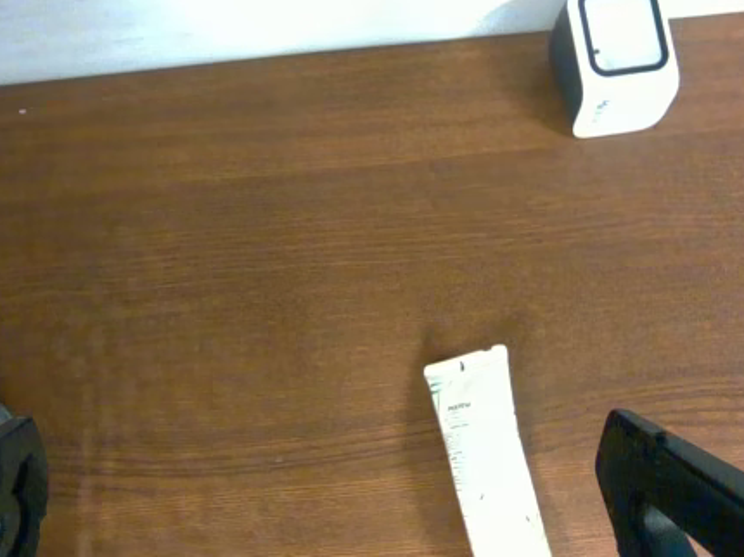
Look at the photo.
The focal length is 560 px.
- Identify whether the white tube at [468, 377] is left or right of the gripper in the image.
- right
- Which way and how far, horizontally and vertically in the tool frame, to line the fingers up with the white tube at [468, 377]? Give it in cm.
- right 11.2cm; down 21.6cm
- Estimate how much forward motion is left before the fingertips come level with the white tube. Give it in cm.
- around 28.3cm
